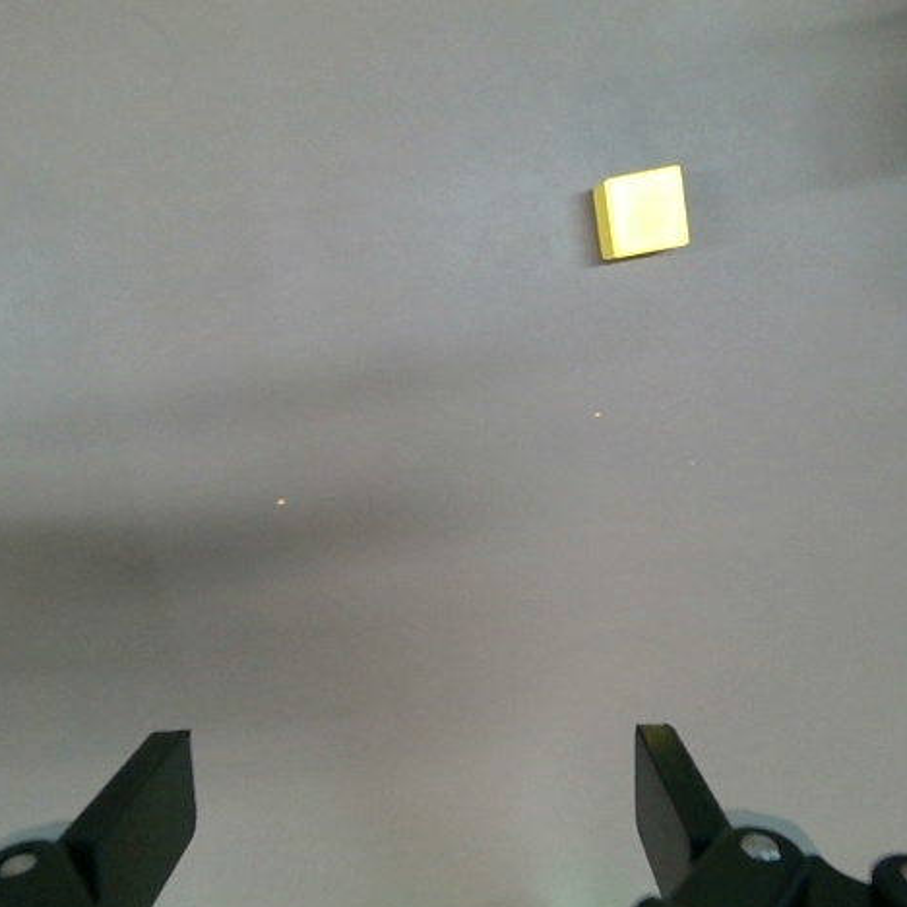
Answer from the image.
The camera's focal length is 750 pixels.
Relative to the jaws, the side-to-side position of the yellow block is 0.128 m right.
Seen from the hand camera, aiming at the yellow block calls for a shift up.
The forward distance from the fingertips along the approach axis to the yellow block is 0.336 m.
